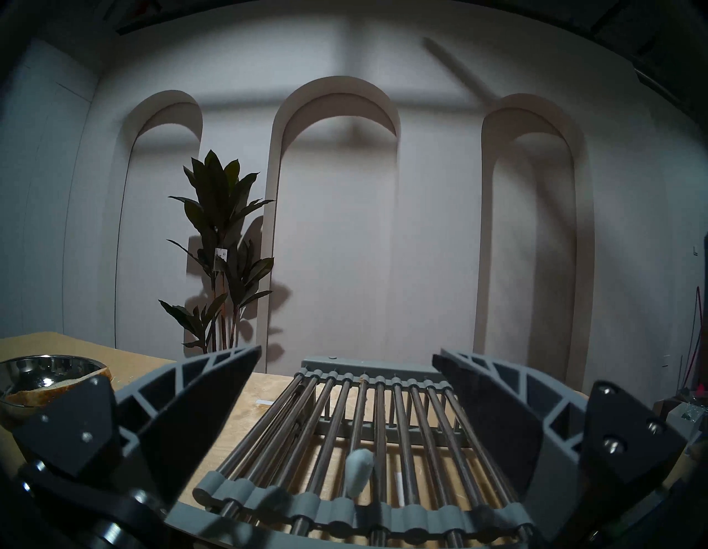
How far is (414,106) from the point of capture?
1.561 meters

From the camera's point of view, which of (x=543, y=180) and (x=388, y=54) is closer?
(x=388, y=54)

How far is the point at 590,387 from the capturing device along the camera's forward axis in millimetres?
1456

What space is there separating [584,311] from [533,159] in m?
1.079

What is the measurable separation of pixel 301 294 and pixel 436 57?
1.809 metres

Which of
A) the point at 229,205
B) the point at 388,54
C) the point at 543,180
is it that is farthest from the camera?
the point at 543,180

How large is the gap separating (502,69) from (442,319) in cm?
170.6

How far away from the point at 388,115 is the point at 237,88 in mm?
1026

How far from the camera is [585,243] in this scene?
156.9 cm

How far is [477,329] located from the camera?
170.5 cm

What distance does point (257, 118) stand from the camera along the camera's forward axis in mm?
1608

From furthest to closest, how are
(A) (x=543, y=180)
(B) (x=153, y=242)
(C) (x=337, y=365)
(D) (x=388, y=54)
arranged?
(B) (x=153, y=242), (A) (x=543, y=180), (D) (x=388, y=54), (C) (x=337, y=365)

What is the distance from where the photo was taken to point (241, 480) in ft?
0.418

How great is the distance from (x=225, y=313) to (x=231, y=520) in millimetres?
1620

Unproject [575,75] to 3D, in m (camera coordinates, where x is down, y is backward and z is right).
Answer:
(-1.460, -1.505, 1.648)

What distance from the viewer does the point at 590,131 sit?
4.897 ft

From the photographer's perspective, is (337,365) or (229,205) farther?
(229,205)

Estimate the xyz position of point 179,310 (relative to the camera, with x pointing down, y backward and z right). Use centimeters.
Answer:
(19.4, -138.0, -92.4)

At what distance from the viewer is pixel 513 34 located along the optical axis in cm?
153.7

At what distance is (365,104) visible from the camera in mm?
1773

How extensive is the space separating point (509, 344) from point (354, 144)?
5.560ft

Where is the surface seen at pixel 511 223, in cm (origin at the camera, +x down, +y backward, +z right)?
(-33.7, -170.8, 107.3)

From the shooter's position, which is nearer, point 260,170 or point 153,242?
point 260,170
